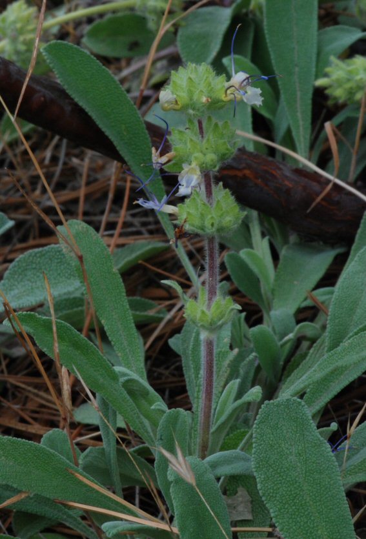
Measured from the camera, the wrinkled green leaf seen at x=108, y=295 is forty-two centimetres away.
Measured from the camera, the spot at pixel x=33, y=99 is forty-six centimetres away.
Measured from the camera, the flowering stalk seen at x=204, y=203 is thirty-six centimetres away.
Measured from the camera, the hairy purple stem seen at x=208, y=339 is thirty-seven centimetres away.
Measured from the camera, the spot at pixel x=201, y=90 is thirty-six centimetres away.
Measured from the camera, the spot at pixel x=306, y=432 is thirty-four centimetres away.
